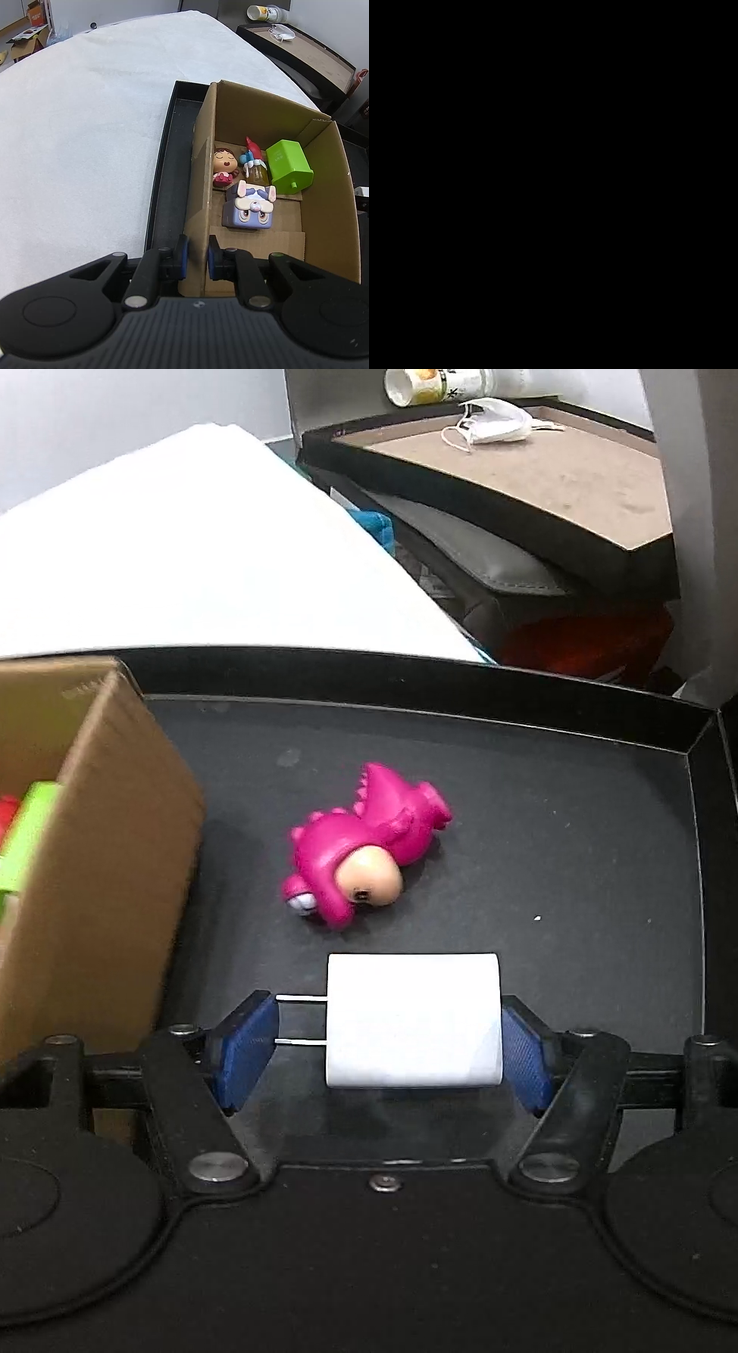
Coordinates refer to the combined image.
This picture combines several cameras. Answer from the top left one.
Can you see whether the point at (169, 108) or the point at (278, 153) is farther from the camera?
The point at (169, 108)
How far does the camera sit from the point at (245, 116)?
220 mm
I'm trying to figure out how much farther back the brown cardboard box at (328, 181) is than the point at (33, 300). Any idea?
144 mm
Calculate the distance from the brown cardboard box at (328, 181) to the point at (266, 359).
218 mm
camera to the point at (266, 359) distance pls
34 mm
